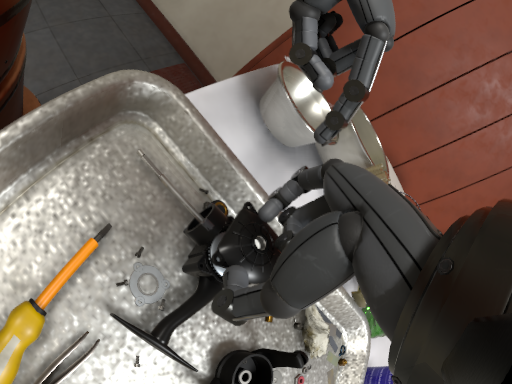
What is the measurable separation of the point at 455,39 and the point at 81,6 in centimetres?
167.1

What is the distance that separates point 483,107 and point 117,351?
71.2 centimetres

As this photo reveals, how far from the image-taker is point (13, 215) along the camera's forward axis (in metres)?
0.09

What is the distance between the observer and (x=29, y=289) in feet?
0.29

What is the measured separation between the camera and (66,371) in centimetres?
8.1

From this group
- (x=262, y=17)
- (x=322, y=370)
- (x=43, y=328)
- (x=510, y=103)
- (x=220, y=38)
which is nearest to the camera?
(x=43, y=328)

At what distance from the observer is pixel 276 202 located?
0.525ft

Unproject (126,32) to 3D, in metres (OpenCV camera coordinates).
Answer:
(-0.731, -0.901, 1.087)

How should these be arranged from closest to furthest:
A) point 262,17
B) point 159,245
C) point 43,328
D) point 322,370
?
point 43,328, point 159,245, point 322,370, point 262,17

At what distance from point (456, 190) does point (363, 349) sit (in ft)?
1.68

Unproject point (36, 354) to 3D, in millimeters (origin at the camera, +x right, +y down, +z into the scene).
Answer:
(-116, 86, 76)

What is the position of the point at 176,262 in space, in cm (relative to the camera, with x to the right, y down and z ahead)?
(-5.5, 4.8, 16.2)

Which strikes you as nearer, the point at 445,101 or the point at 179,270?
the point at 179,270

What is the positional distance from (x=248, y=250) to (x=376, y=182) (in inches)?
3.14

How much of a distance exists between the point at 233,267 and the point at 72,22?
4.899ft

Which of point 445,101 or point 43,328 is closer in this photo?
point 43,328

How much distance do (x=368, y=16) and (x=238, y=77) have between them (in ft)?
0.74

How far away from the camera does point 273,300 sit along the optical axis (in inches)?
3.50

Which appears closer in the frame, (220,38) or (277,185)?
(277,185)

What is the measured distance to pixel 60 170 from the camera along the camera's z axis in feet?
0.40

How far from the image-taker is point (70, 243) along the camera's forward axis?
0.12m

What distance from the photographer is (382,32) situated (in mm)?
103

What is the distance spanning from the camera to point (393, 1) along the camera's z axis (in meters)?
0.36
